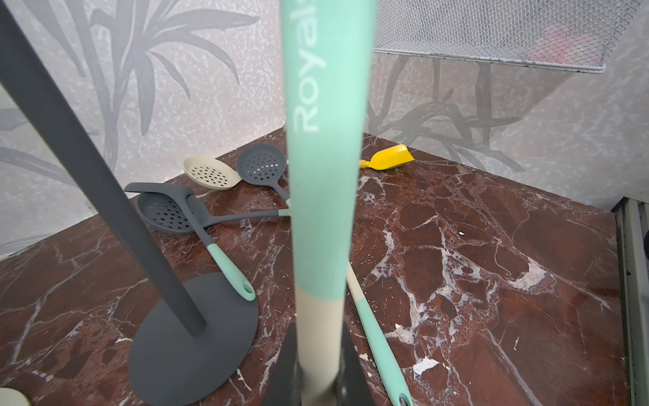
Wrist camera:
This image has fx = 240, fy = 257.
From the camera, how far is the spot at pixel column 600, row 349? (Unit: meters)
Roughly 0.25 m.
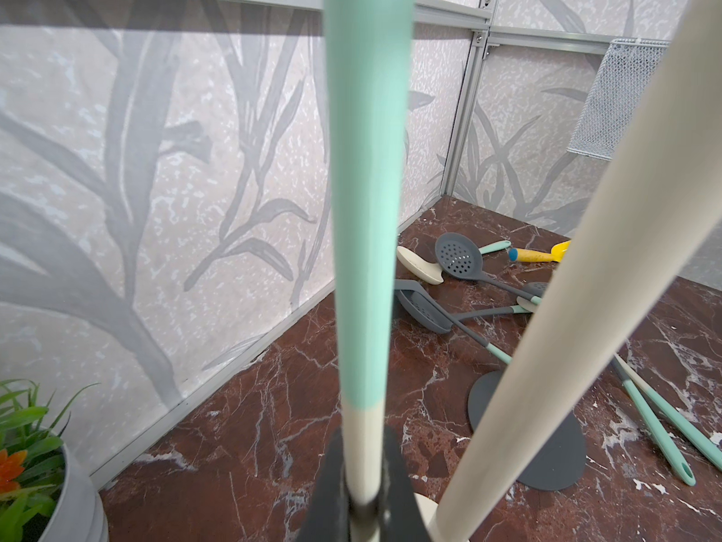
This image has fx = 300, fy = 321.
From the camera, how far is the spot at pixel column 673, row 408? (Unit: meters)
Roughly 0.38 m.
